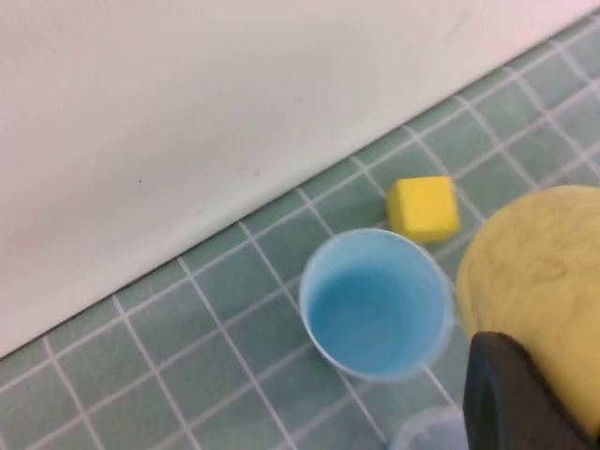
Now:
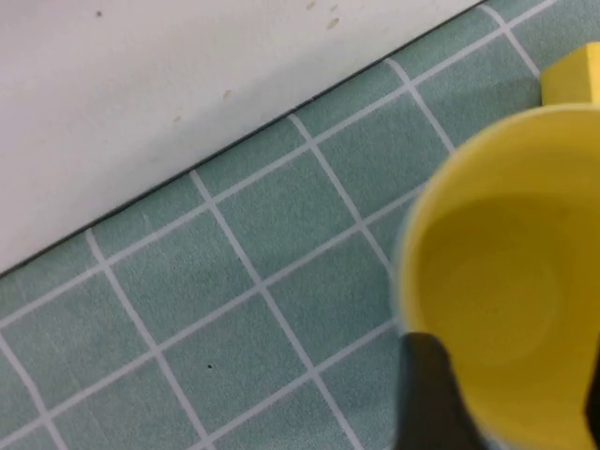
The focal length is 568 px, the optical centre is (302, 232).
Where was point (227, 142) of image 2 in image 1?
[203, 242]
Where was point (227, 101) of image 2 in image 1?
[203, 217]
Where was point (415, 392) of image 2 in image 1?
on the gripper
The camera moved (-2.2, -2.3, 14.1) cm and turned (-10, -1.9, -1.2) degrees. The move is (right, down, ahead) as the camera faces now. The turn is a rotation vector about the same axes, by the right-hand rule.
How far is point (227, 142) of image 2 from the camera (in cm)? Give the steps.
In image 1: (203, 242)
Lens distortion: small
Corrected for the turn = (203, 242) rotated by (10, 1.9, 1.2) degrees = (222, 140)
Parallax in x = 222 - 227 = -5 px, too small to triangulate
Depth by eye ≈ 27.9 cm
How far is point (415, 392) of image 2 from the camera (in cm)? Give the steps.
In image 1: it moves with the camera, so can't triangulate
Depth by eye ≈ 8.9 cm
